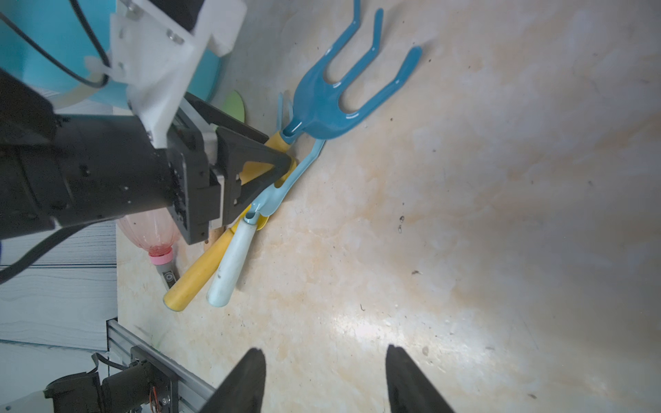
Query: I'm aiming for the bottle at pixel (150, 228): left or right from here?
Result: left
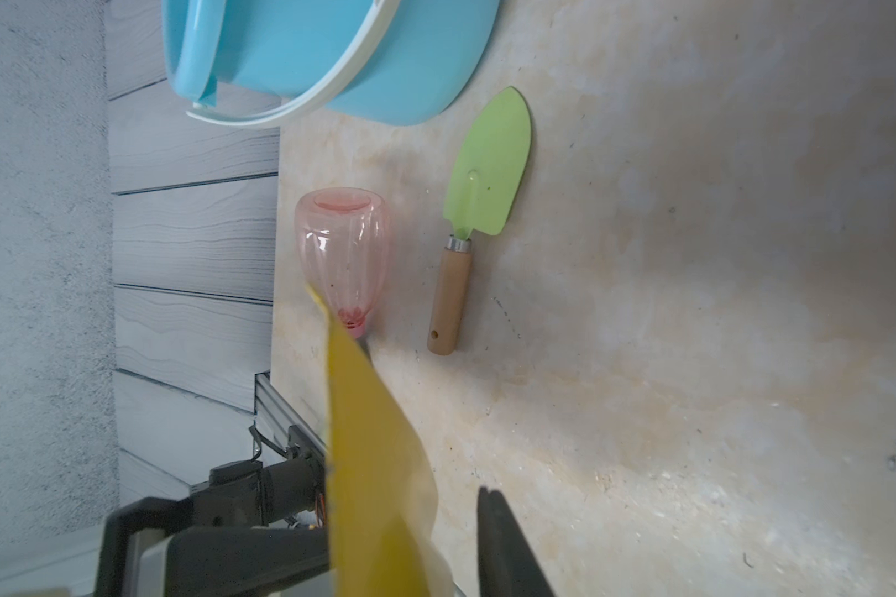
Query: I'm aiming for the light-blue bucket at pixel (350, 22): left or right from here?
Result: left
